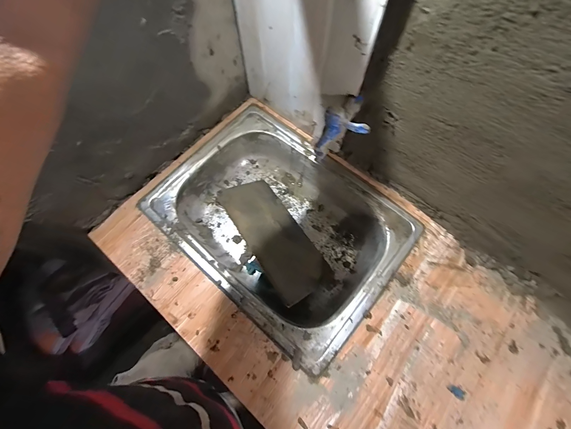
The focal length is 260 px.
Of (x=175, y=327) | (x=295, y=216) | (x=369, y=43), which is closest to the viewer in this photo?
(x=369, y=43)

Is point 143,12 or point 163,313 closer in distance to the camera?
point 143,12

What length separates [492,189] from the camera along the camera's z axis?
44.5cm

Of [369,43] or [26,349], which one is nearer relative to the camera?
[369,43]

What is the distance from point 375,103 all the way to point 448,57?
0.15 meters

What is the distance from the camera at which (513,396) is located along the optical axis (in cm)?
46.1

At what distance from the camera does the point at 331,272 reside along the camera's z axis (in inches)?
25.81

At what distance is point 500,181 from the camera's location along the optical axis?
1.392ft

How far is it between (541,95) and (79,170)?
2.291 ft

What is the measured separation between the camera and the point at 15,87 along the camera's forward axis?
13.8 centimetres

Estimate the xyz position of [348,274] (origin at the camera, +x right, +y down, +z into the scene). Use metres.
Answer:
(0.156, 0.150, 0.655)

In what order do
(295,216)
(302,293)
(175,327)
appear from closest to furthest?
(175,327)
(302,293)
(295,216)

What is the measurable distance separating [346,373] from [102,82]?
2.095 ft

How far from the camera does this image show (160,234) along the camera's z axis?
58.2 centimetres

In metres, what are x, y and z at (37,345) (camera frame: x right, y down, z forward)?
(-1.122, 0.593, 1.190)

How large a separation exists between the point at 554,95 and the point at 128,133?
645 millimetres

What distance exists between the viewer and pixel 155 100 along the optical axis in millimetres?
513

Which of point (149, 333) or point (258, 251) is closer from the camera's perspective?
point (258, 251)

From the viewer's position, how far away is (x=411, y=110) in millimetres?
450

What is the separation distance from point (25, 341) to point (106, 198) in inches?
43.88

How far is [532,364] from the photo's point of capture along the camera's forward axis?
0.48 m

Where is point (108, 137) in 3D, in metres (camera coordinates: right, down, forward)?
(-0.323, -0.141, 0.482)

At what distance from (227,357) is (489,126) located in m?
0.57
